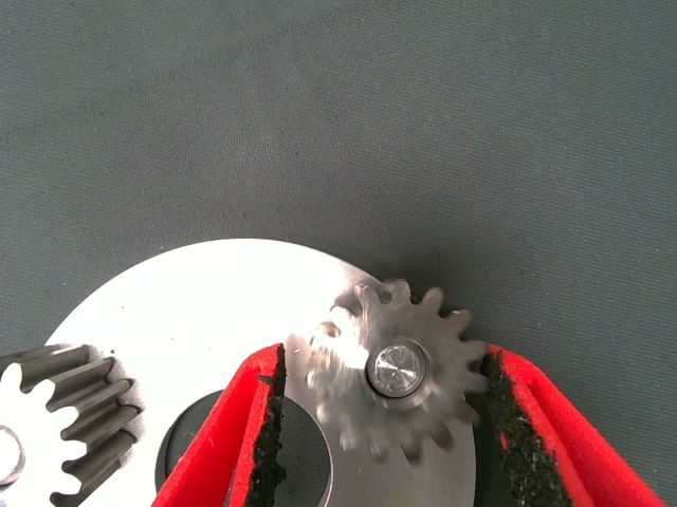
Looking at the smaller gear near (398, 370) and the spot at pixel (271, 322), the camera sits closer to the smaller gear near (398, 370).
The range from the camera to the spot at pixel (470, 391) is 3.5 inches.
The spot at pixel (439, 319) is at a depth of 3.6 inches.
The spot at pixel (580, 174) has a depth from the camera of 5.4 inches.
